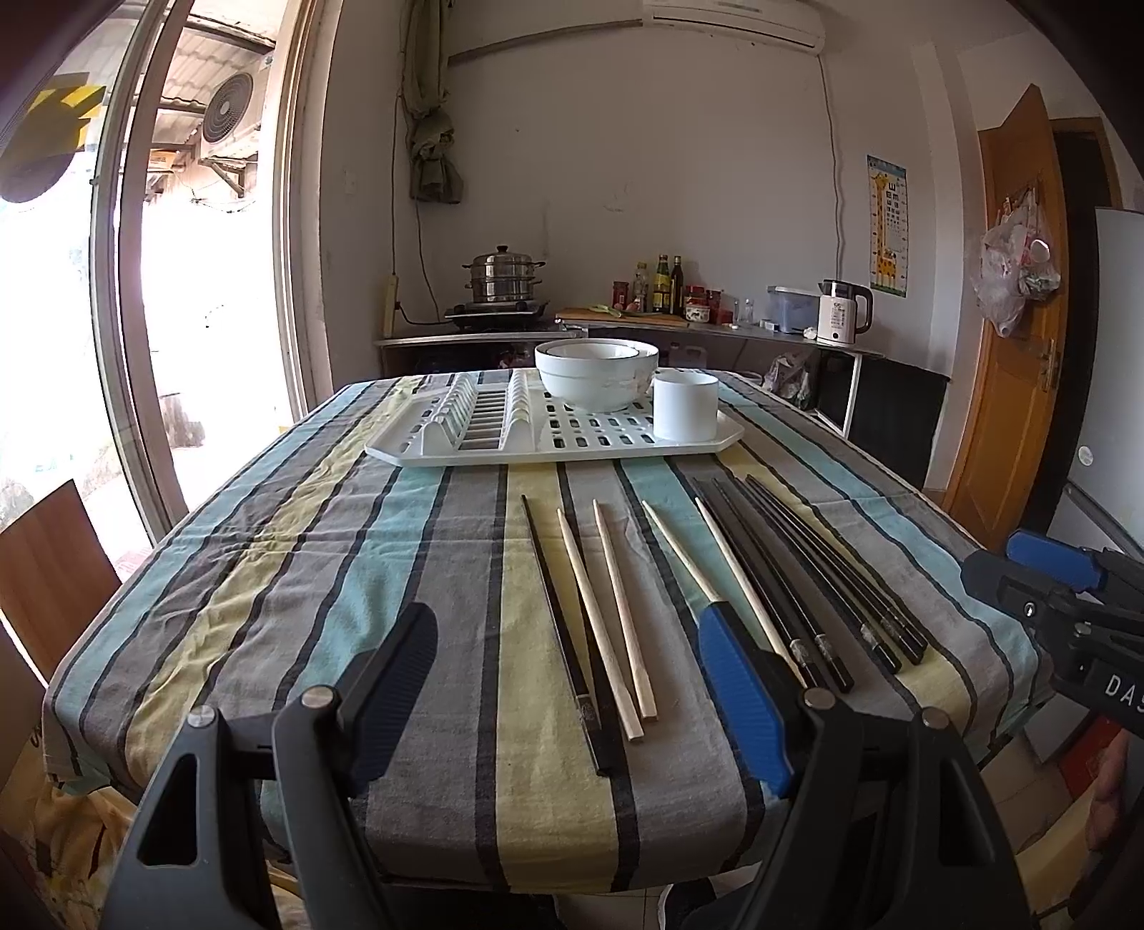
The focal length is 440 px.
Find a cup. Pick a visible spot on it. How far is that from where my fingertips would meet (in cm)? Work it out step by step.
Where the fingertips would meet: pixel (564, 606), depth: about 13.1 cm
Cup: pixel (685, 398), depth: about 40.6 cm
Forward = object depth - fingertip depth = 40.6 - 13.1 = 27.5 cm
Right of the fingertips: about 11.6 cm
Down from the fingertips: about -12.4 cm
Total distance = sqrt(forward^2 + right^2 + down^2) = sqrt(27.5^2 + 11.6^2 + (-12.4)^2) = 32.3 cm
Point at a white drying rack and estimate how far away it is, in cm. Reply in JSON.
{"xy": [427, 428], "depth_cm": 39.3}
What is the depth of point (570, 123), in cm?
137.5
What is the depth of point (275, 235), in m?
0.948
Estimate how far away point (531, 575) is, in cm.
26.0
